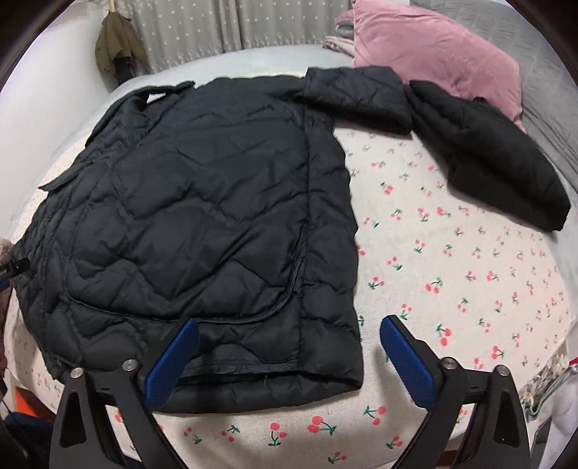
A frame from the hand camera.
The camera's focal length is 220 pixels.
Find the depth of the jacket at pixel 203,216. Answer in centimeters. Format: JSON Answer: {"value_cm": 13.9}
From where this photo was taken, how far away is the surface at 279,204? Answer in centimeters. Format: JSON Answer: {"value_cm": 14.6}
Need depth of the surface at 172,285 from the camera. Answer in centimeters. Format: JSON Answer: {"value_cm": 12.1}
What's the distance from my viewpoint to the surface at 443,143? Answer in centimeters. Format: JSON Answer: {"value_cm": 18.9}
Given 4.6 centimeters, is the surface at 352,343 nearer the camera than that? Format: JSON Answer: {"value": false}
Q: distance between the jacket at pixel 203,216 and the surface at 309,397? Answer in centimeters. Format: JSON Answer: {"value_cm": 12.6}
